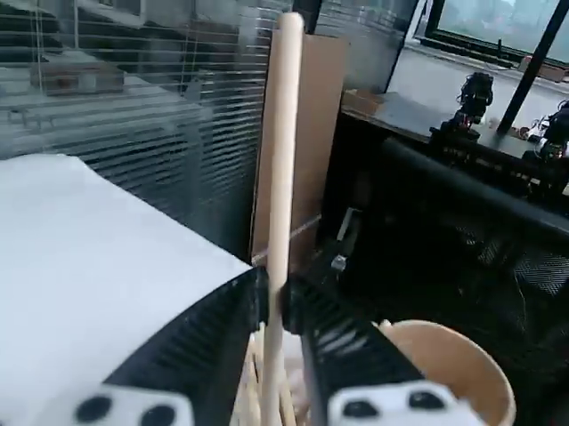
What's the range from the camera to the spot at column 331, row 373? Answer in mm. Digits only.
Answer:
87
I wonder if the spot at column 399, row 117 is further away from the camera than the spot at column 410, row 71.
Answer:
no
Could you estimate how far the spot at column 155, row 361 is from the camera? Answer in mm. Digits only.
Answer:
90
